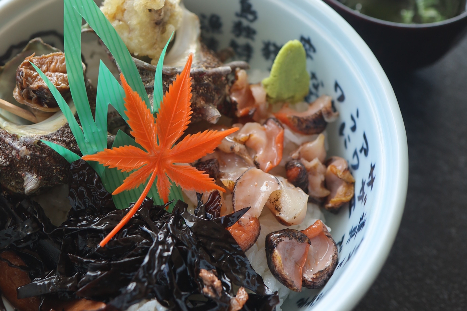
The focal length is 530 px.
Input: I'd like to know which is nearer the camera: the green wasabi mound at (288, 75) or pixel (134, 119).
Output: pixel (134, 119)
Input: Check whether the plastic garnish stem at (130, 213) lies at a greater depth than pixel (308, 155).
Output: no
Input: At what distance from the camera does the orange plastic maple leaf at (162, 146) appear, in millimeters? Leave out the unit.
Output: 174
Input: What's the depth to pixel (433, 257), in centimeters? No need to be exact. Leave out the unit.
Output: 24
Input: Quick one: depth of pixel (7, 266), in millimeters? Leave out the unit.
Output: 176
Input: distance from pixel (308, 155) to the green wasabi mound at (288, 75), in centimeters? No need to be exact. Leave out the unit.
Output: 3
